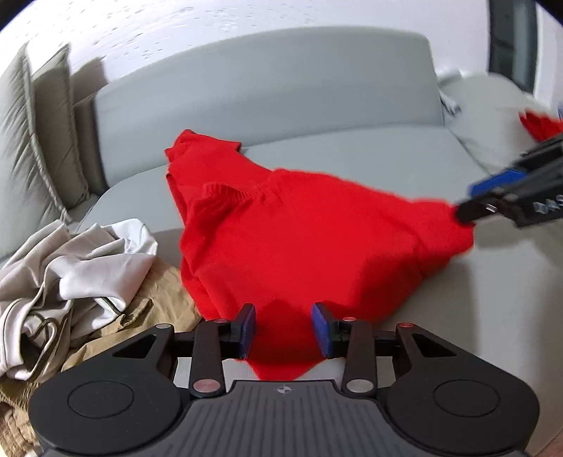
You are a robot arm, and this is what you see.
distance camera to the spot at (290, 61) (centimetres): 45
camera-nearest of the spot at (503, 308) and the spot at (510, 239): spot at (503, 308)
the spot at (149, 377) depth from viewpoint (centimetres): 6
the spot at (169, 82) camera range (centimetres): 45
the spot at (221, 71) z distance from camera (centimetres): 45
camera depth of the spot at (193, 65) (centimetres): 44
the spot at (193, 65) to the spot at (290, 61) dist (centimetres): 21
